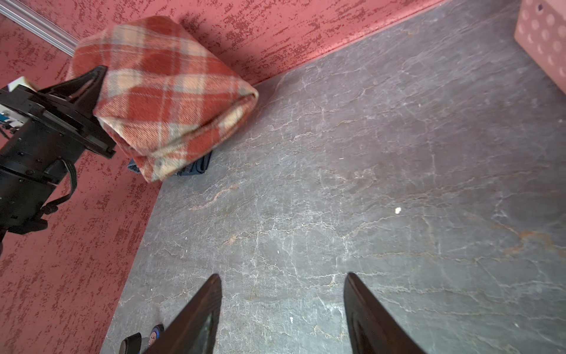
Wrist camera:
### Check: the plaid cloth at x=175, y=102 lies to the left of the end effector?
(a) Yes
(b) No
a

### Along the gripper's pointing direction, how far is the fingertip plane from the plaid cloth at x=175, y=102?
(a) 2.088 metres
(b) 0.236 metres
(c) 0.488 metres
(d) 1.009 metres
b

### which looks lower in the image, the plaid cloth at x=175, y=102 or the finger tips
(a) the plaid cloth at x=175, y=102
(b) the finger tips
b

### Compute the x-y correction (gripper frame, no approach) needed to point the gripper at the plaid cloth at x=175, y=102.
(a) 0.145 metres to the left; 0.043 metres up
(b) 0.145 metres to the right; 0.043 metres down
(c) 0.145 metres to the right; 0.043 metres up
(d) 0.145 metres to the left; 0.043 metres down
a

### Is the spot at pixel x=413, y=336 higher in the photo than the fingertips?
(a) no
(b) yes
a

